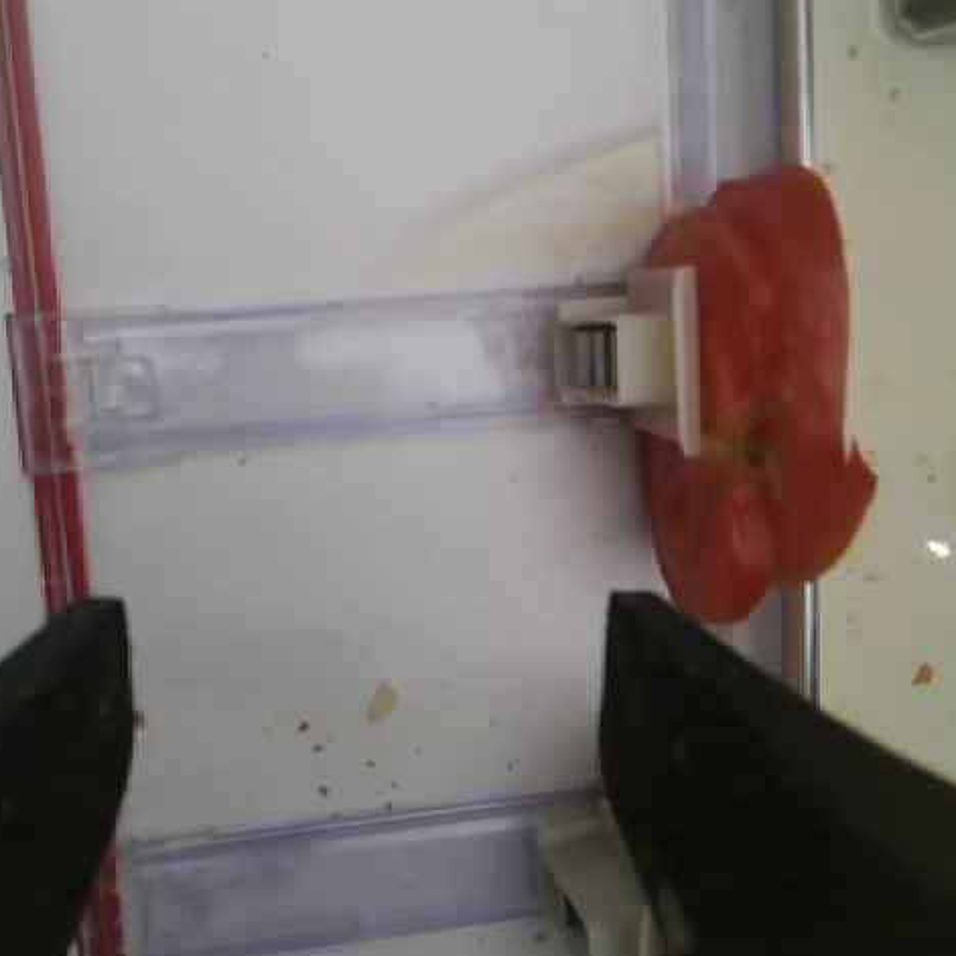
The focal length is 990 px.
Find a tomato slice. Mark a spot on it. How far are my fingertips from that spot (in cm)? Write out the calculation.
Where the fingertips would meet: at (369, 665), depth ≈ 12.1 cm
Tomato slice: at (762, 512), depth ≈ 21.1 cm
Forward = object depth - fingertip depth = 21.1 - 12.1 = 9.0 cm
Right of the fingertips ≈ 8.3 cm
Down from the fingertips ≈ -1.2 cm
Total distance = sqrt(forward^2 + right^2 + down^2) = sqrt(9.0^2 + 8.3^2 + (-1.2)^2) = 12.3 cm
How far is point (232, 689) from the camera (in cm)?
26.1
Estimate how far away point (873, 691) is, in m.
0.278
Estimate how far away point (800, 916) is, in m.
0.072
